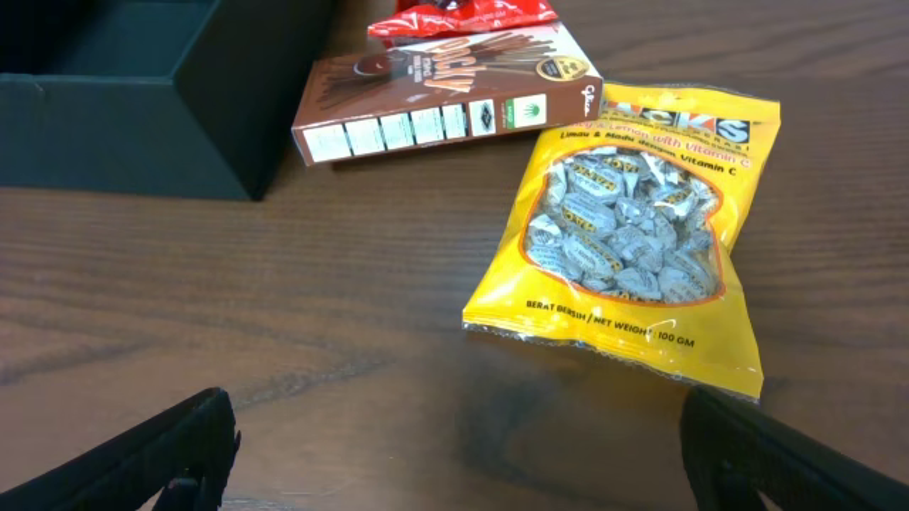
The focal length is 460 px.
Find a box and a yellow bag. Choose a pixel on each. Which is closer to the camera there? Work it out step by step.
Box: at (459, 90), depth ≈ 21.8 cm
Yellow bag: at (611, 277), depth ≈ 17.9 cm
Comparison: 17.9 < 21.8
Closer to the camera: yellow bag
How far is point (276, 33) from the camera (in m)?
0.246
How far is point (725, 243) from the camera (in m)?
0.193
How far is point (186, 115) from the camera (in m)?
0.189
